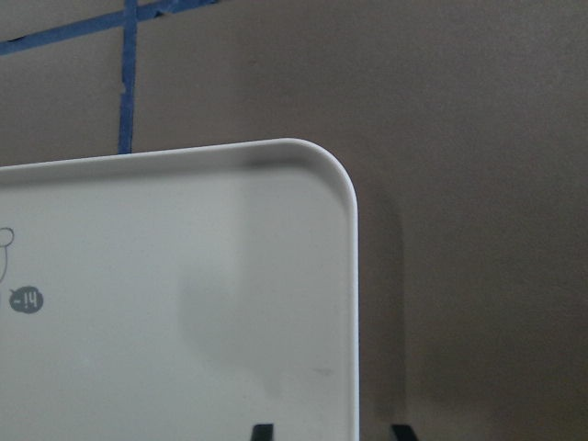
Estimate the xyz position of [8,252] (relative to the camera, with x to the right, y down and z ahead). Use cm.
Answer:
(-18.1, 2.1, 26.8)

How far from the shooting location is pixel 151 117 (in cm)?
24.2

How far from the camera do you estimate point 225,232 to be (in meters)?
0.215

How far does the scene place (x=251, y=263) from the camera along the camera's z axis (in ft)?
0.684

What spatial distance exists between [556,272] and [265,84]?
0.157 meters

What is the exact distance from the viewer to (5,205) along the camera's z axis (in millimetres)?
273

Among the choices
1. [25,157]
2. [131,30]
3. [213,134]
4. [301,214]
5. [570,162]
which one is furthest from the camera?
[25,157]

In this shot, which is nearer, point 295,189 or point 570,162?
point 570,162

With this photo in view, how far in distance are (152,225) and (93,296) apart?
0.182ft

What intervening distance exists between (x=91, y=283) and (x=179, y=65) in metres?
0.133

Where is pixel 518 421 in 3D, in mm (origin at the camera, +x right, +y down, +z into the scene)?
(87, 79, 165)

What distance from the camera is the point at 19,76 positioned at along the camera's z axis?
11.16 inches

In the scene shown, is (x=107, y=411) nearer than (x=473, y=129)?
No

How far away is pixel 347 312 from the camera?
188 millimetres

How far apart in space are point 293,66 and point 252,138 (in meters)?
0.041

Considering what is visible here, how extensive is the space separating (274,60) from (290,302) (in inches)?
4.83

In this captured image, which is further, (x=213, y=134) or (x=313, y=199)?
(x=213, y=134)

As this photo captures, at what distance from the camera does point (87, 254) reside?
0.245 meters

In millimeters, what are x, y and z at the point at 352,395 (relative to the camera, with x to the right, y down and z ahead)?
(24, 76, 182)

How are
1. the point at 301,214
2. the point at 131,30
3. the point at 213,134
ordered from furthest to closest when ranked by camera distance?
1. the point at 131,30
2. the point at 213,134
3. the point at 301,214

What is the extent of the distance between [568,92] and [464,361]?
0.383 ft

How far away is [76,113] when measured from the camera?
262mm

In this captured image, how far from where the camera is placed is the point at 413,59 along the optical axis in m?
0.193
